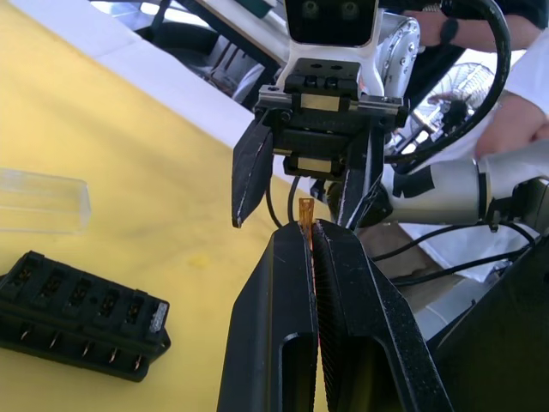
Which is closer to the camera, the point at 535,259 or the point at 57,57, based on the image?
the point at 535,259

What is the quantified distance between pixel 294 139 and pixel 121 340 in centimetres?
14.7

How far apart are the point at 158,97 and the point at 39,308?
386 mm

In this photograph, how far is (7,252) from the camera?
0.675ft

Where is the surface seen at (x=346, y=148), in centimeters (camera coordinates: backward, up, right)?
(-18.1, 2.9, 3.8)

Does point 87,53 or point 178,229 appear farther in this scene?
point 87,53

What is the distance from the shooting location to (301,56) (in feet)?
0.61

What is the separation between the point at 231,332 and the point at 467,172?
1.138ft

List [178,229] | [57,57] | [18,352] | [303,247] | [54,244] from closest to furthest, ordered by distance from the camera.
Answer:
[303,247] < [18,352] < [54,244] < [178,229] < [57,57]

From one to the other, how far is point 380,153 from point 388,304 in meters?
0.11

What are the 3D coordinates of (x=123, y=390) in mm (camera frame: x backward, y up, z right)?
(-190, -107, -86)

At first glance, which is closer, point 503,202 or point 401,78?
point 401,78

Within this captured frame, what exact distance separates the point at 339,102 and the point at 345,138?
0.02m

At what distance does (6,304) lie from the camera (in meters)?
0.16

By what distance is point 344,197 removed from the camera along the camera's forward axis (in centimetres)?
14.2

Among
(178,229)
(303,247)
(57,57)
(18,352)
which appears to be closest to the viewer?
(303,247)

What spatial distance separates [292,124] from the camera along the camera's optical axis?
18.2 cm

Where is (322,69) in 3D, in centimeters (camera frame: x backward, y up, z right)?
(-17.4, 6.9, 2.5)

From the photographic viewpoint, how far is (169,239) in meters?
0.29

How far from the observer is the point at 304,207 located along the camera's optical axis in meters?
0.10

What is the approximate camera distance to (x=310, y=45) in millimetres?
173

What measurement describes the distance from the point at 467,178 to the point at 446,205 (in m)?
0.03

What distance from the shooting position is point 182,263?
286mm
